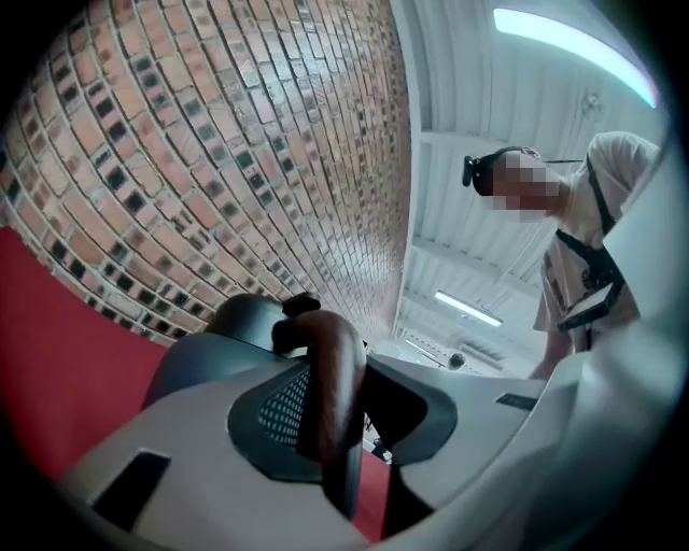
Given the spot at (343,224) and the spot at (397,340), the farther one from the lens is the spot at (397,340).
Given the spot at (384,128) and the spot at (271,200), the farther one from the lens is the spot at (384,128).
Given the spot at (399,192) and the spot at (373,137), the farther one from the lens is the spot at (399,192).
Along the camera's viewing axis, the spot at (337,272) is 103.2 centimetres out.
